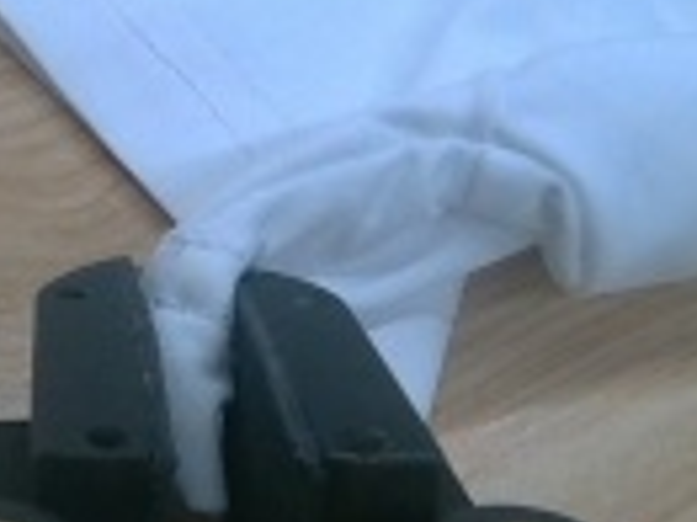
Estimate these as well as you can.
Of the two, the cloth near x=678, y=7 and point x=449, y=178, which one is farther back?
cloth near x=678, y=7
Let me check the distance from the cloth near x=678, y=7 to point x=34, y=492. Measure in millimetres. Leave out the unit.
120
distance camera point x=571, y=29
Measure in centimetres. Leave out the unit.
15.3
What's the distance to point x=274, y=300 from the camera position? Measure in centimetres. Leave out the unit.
9.6
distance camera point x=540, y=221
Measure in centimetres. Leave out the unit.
11.8
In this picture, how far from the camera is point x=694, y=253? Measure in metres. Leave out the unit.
0.125
